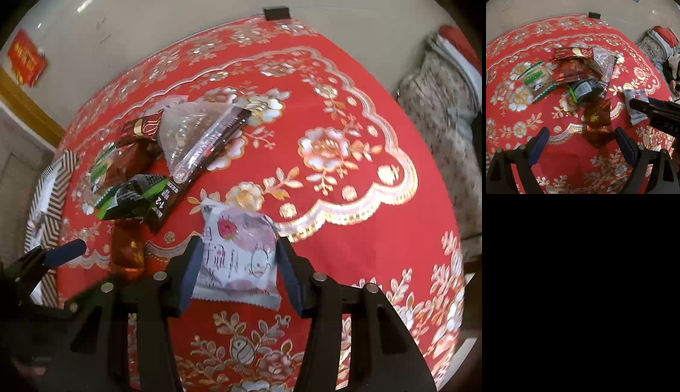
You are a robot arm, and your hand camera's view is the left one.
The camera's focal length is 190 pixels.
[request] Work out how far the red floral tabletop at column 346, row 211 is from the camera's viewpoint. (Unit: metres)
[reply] 0.123 m
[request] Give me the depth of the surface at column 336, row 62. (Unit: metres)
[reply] 0.187 m
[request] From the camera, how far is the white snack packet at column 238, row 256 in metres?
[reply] 0.109 m
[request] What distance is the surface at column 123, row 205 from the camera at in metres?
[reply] 0.139 m
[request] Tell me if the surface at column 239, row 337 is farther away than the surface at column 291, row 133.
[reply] No
